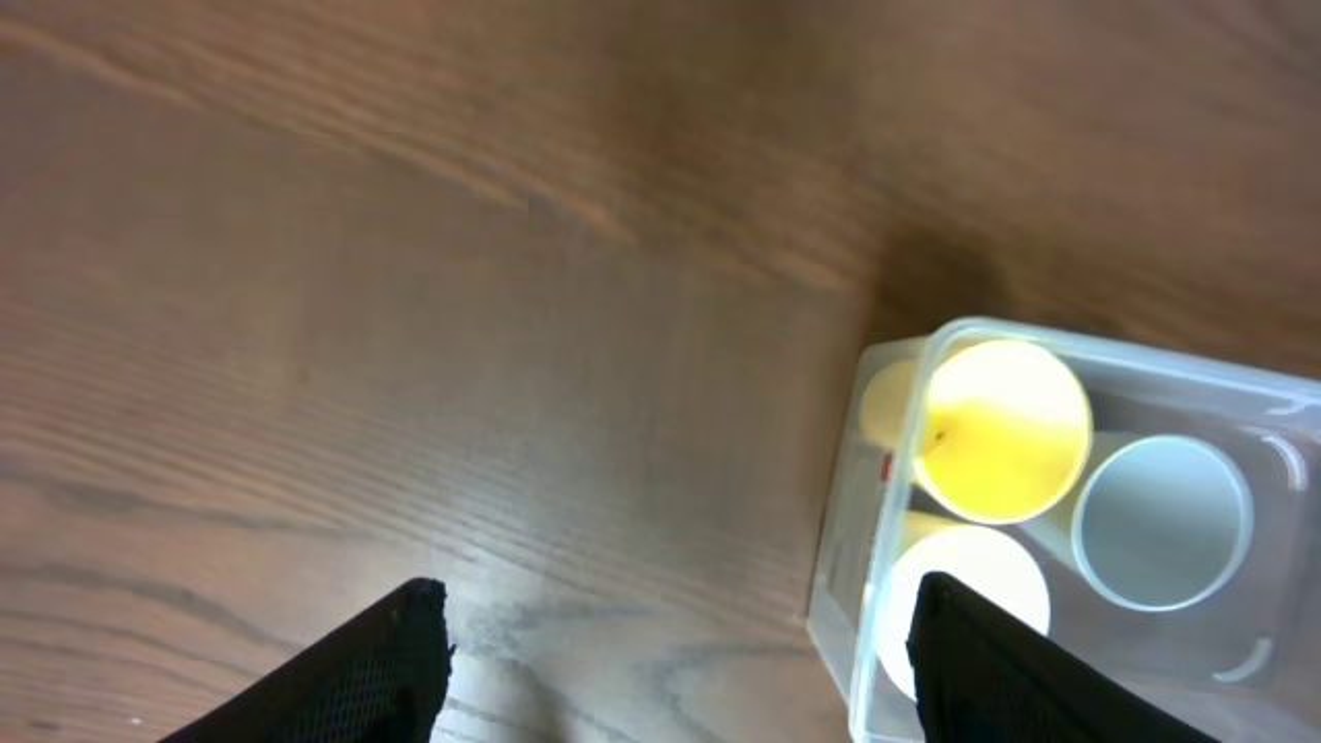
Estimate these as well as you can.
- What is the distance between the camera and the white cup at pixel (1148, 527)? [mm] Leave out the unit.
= 307
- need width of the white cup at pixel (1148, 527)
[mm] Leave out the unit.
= 77
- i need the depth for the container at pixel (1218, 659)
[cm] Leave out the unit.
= 39.3
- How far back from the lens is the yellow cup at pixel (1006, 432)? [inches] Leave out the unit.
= 11.9
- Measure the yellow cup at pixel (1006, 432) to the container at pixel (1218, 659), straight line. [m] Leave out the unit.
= 0.242
